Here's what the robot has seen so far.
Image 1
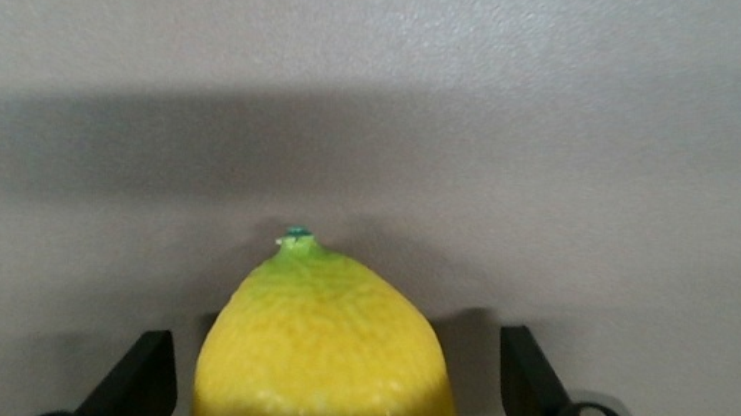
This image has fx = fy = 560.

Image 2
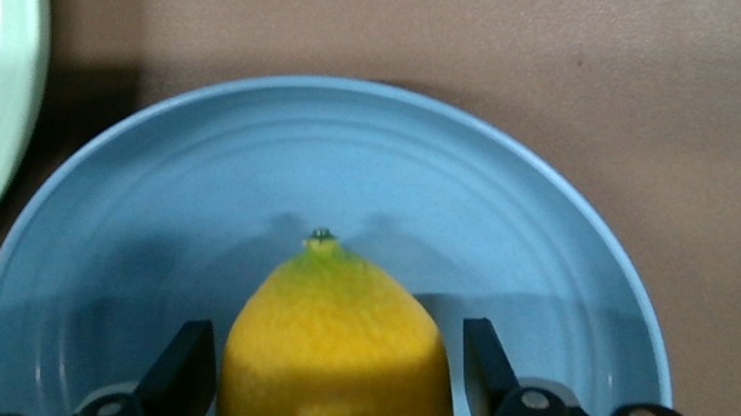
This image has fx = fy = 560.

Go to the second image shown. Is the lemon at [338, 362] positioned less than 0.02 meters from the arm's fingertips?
No.
